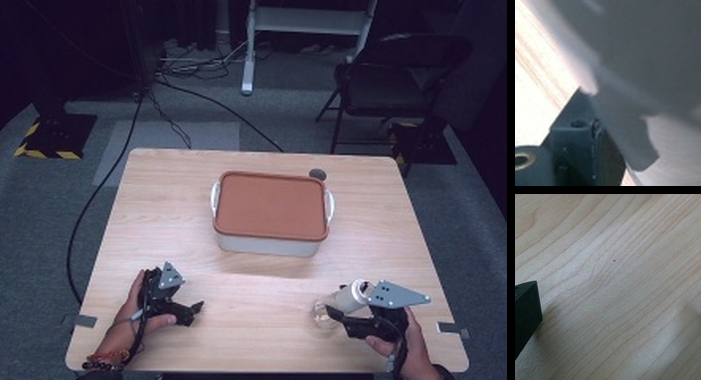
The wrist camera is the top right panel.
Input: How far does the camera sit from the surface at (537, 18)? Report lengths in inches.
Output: It's about 11 inches away.
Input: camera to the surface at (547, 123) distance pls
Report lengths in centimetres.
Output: It's 22 centimetres away.
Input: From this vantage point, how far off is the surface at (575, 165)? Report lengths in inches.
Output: Roughly 3 inches.
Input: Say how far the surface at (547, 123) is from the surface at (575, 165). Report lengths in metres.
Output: Roughly 0.14 metres.
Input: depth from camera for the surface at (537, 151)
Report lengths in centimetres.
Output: Looks like 8 centimetres.
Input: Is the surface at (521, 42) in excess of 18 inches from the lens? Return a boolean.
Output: False
